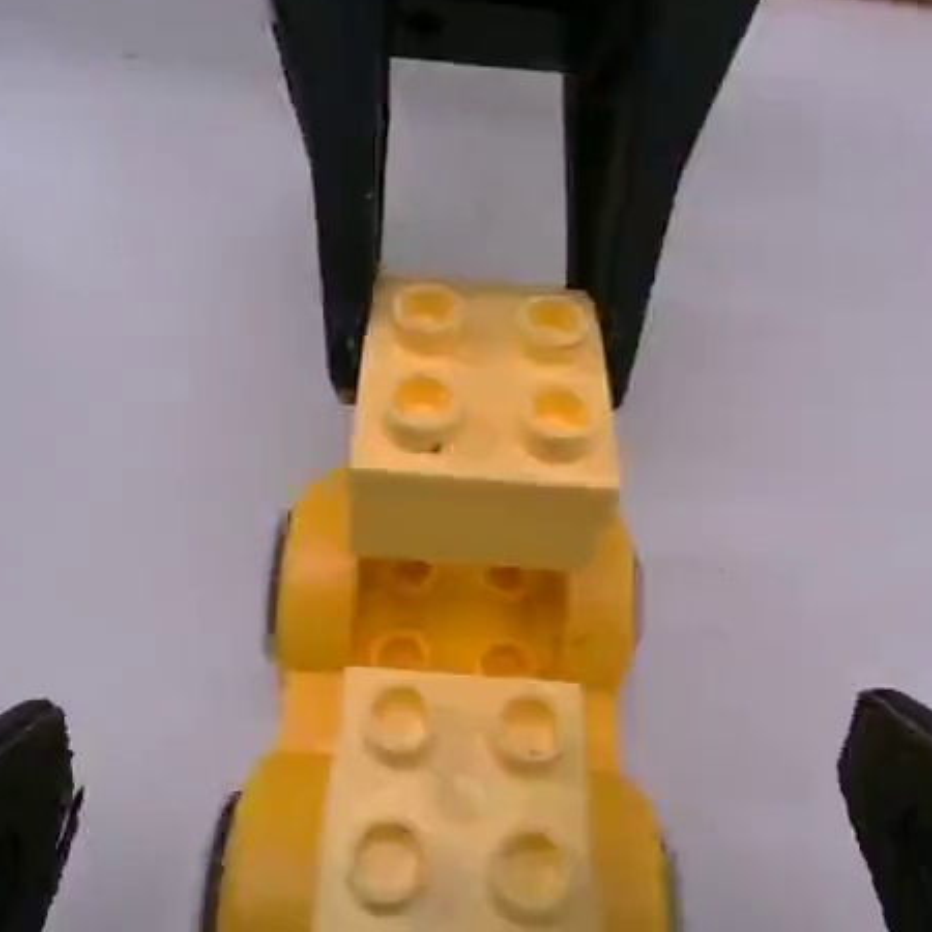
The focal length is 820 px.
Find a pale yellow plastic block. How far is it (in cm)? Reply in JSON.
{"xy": [483, 423], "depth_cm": 10.1}
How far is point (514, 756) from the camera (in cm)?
10.1
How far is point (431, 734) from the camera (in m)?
0.103
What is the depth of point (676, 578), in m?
0.167
